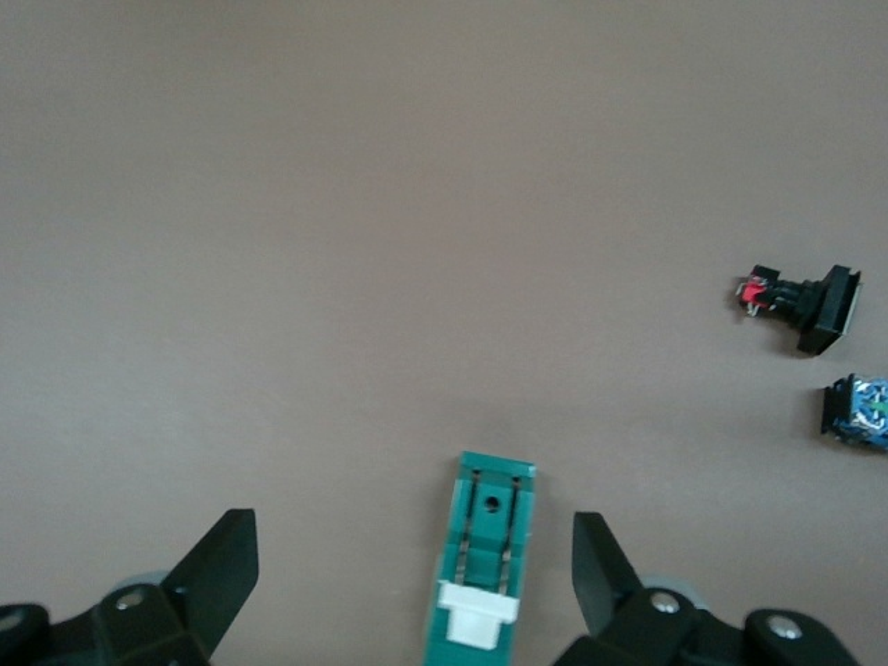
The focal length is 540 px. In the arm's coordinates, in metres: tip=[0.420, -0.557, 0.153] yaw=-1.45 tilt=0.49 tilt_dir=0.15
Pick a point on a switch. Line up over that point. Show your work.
Switch: pixel (830, 308)
Spot straight below the gripper: (438, 552)
Gap right in the picture ≈ 0.247 m
Gap up in the picture ≈ 0.137 m
Picture right, in the arm's axes = (cos(yaw), sin(yaw)) = (cos(-1.45), sin(-1.45)) = (0.121, -0.993)
Picture up, in the arm's axes = (-sin(yaw), cos(yaw)) = (0.993, 0.121)
Move = gap right · picture right + gap up · picture up = 0.247 · (0.121, -0.993) + 0.137 · (0.993, 0.121) = (0.166, -0.229) m
Target = tip + move = (0.420, -0.557) + (0.166, -0.229) = (0.586, -0.786) m
Distance to move = √(0.166² + (-0.229)²) = 0.283 m
Already lined up (within 0.02 m)? 0.283 ≥ 0.02, so no
